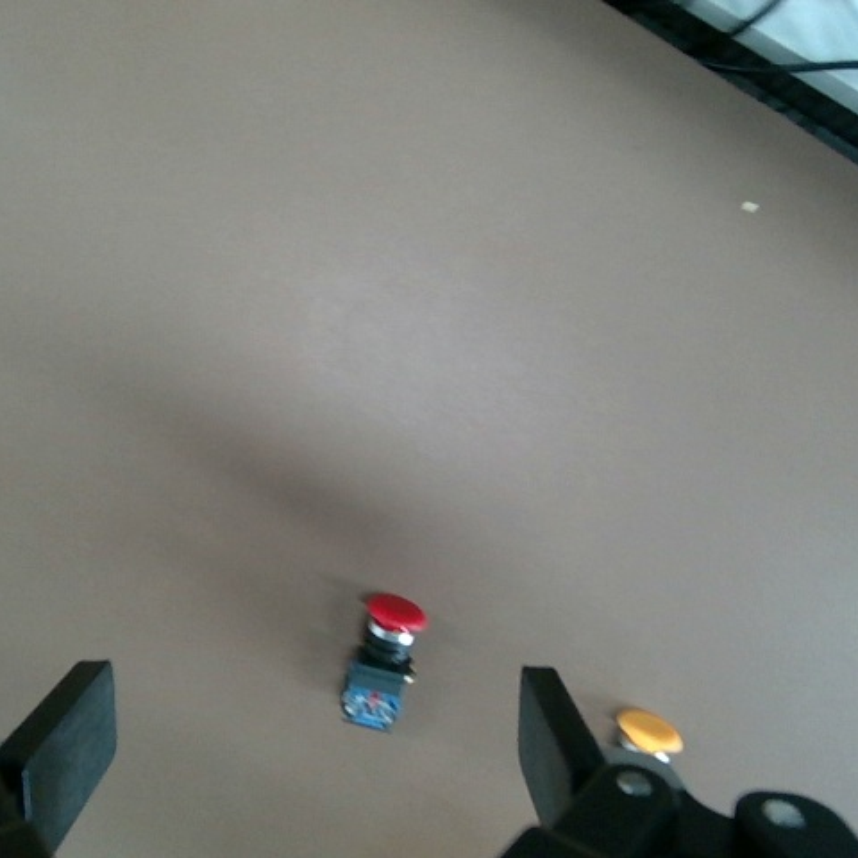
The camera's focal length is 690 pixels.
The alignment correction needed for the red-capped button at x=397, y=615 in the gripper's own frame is 1.2 in right and 3.3 in down.
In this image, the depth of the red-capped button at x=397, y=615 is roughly 16.9 in.
